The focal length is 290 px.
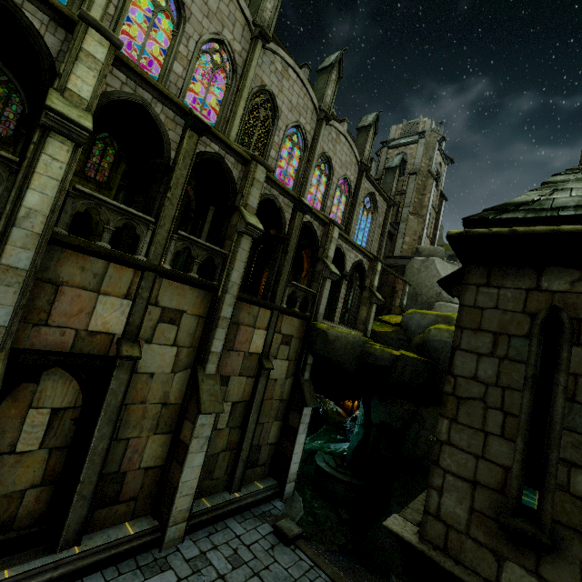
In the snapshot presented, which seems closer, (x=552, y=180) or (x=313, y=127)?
(x=552, y=180)

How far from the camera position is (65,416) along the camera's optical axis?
7.95 meters

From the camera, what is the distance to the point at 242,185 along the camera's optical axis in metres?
11.8

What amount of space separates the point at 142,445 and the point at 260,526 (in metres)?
6.02

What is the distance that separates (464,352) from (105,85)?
432 inches

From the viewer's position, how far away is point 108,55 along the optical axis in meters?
7.81

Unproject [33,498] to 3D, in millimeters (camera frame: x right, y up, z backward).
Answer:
(-6738, -5431, -7605)

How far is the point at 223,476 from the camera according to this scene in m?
12.3

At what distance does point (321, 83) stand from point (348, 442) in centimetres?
2622

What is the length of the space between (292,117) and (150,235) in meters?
13.0

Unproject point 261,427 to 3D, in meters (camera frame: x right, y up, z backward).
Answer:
(-1.39, -6.45, -13.71)

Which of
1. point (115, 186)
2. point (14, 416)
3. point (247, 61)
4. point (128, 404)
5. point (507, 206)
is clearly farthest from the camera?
point (115, 186)

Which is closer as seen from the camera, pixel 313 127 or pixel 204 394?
pixel 204 394

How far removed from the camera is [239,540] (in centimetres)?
1062

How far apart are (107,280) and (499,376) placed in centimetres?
933

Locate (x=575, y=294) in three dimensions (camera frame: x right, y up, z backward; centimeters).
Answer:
(340, -4, -348)

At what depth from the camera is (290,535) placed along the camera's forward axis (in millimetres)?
10945

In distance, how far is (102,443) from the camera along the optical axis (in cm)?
841

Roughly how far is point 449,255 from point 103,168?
123 feet

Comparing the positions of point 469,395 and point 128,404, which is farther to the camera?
point 128,404

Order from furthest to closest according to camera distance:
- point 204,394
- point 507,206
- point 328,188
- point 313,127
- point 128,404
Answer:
1. point 328,188
2. point 313,127
3. point 204,394
4. point 128,404
5. point 507,206

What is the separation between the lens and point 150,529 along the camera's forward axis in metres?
9.38

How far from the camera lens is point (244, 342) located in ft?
40.7
